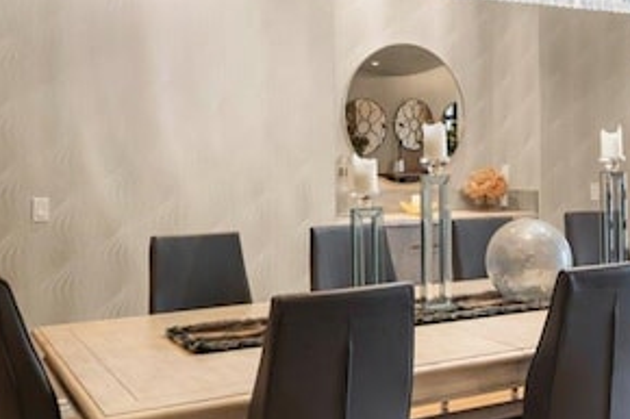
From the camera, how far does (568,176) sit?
243 inches

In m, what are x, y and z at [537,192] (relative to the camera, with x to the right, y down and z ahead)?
(1.64, -0.13, 6.04)

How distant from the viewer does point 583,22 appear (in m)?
6.21

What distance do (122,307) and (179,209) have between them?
1.94ft

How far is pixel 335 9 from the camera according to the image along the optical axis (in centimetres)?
552

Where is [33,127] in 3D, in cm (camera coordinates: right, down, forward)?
(-137, -40, 414)

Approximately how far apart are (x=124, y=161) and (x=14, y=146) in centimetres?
54

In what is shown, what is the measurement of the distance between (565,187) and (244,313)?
390 centimetres

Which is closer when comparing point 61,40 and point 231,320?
point 231,320

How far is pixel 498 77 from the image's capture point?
615 cm

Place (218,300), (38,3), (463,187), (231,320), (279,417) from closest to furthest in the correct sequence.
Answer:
(279,417) → (231,320) → (218,300) → (38,3) → (463,187)

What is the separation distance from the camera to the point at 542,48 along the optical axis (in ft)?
20.0

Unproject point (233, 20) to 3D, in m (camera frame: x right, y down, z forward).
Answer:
(-0.44, -1.03, 4.60)

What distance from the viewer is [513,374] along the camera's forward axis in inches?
88.9

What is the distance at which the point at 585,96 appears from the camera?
20.5ft

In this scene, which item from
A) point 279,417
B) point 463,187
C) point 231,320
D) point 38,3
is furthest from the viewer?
point 463,187

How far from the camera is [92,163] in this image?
14.0 ft

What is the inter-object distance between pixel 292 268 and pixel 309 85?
1.06 meters

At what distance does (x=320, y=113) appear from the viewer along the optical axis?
4.87 m

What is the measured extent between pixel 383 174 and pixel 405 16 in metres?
1.11

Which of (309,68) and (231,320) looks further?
(309,68)

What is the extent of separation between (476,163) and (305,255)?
1.91 meters
